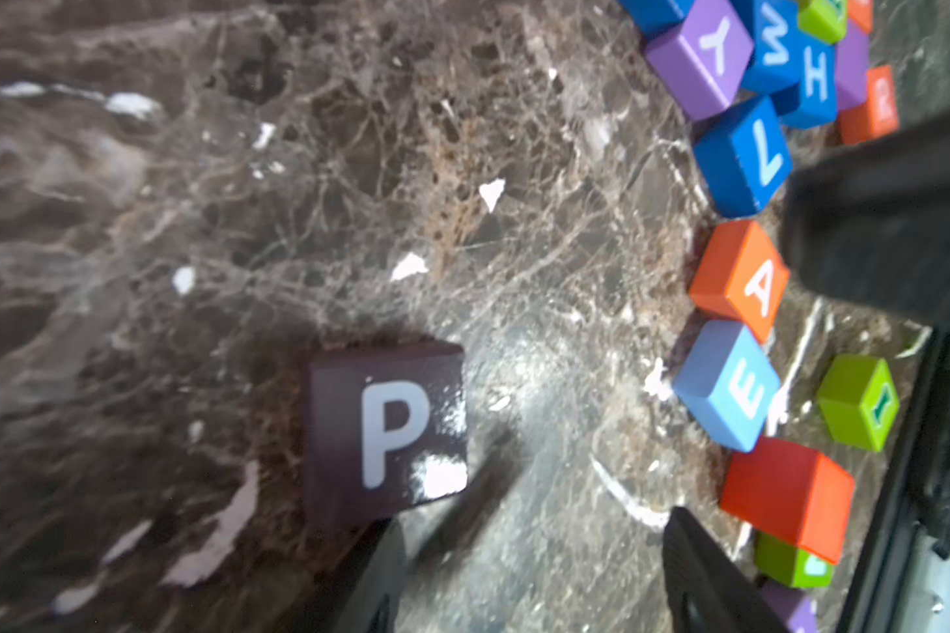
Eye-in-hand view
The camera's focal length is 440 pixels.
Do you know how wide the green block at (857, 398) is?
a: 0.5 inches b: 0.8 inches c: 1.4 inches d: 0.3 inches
c
